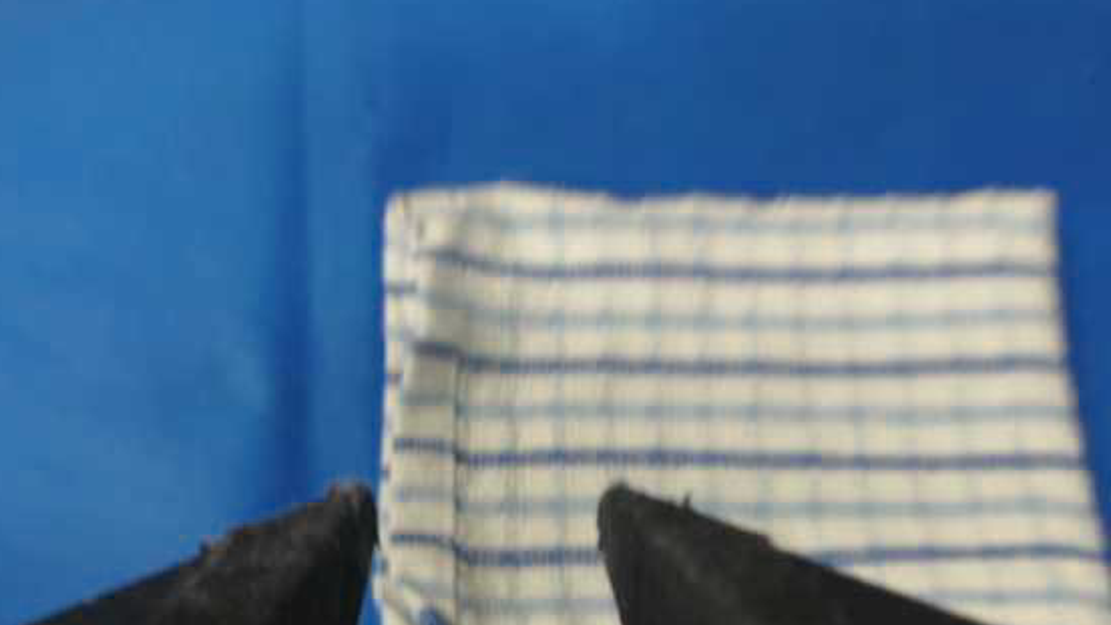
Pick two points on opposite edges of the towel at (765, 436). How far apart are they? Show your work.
Actual size ≈ 18.4 cm
Edge pixels: (384, 436), (1079, 436)
Size in the image = 1079 - 384 = 695 px
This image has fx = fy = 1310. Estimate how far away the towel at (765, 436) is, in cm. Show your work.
Depth = focal length · actual size / size in the image = 1310 · 18.4 / 695 = 34.7 cm
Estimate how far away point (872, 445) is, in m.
0.34
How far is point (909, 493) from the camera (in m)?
0.33
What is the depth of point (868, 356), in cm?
34.9
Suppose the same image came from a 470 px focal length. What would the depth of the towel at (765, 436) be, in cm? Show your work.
Depth = focal length · actual size / size in the image = 470 · 18.4 / 695 = 12.4 cm
